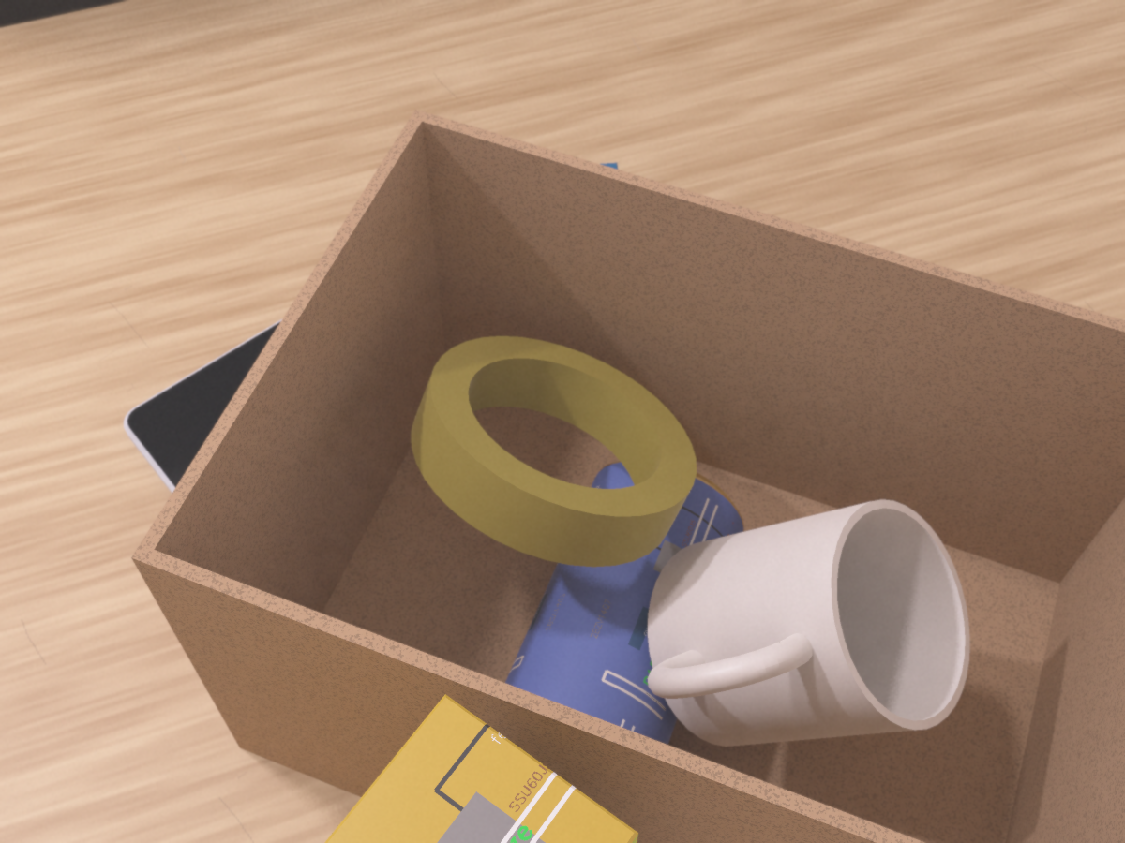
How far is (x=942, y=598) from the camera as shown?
1.585 ft

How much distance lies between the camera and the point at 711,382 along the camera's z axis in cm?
55.7

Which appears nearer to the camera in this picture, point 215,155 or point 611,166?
point 611,166

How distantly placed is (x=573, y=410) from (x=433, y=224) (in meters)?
0.095

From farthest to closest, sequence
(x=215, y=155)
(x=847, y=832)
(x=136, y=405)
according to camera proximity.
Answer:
(x=215, y=155), (x=136, y=405), (x=847, y=832)

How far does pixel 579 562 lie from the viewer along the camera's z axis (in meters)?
0.465

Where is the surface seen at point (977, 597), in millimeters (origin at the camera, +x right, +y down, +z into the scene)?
(179, 76, 576)

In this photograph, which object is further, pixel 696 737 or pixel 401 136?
pixel 696 737

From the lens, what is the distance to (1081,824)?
1.400ft

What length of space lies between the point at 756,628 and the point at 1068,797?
121 mm

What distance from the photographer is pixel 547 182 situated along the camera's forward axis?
0.494m

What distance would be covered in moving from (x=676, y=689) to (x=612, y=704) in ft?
0.182

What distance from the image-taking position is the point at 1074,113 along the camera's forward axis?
0.738 metres

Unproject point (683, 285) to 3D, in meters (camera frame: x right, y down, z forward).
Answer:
(0.047, -0.052, 0.512)

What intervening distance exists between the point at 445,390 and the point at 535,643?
103 millimetres

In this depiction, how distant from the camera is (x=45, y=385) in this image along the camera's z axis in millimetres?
631

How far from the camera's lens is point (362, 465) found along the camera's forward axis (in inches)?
21.85
